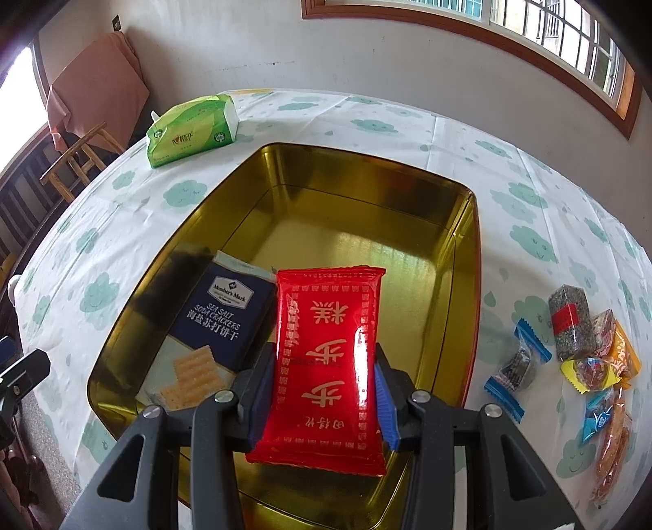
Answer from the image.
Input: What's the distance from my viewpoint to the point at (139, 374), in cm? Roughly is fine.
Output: Depth: 12 centimeters.
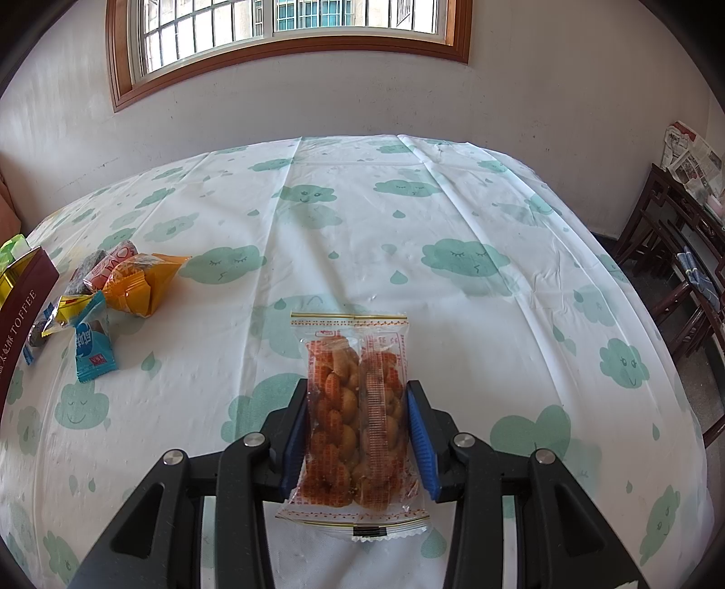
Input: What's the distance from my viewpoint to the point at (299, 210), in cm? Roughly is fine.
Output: Depth: 24 centimeters.
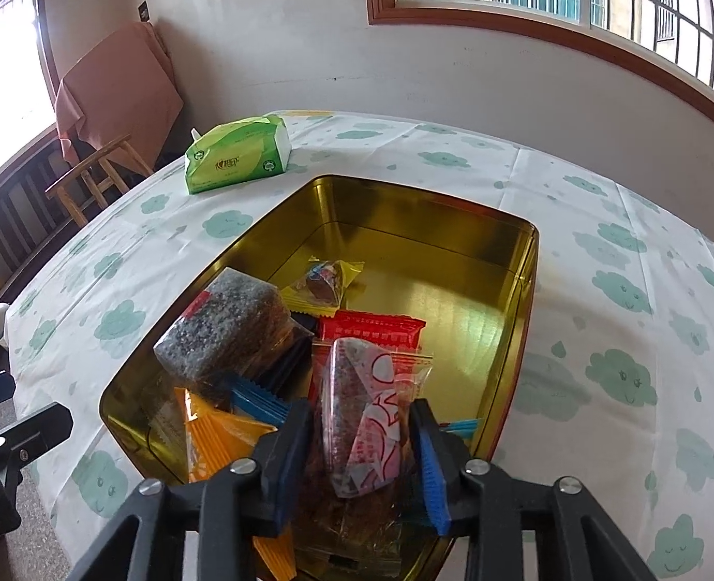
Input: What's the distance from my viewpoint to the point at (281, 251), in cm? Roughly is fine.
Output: Depth: 24 centimeters.
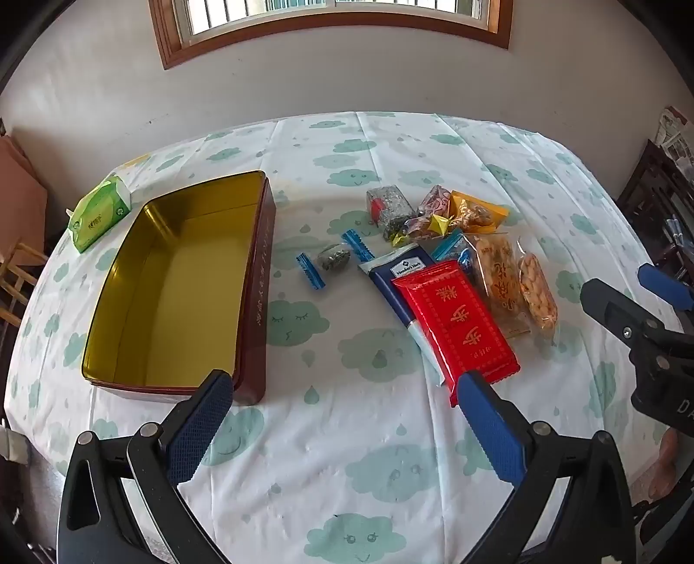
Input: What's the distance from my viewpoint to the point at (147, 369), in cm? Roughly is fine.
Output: Depth: 20 centimeters.
